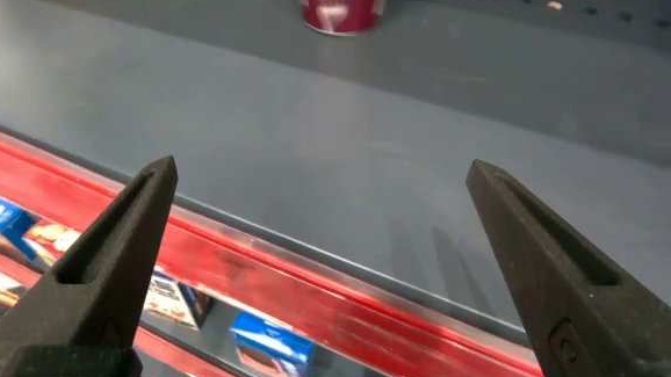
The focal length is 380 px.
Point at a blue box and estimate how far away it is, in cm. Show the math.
Pixel: (274, 350)
Endpoints: (233, 333), (307, 365)
Span in the image = √((307 − 233)² + (365 − 333)²) = 81 px
Actual span ≈ 10.0 cm
Depth = focal length × actual span / span in the image = 380 × 10.0 / 81 = 46.9 cm
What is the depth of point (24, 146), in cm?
21.0
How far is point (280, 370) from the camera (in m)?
0.506
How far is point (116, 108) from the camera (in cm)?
22.9
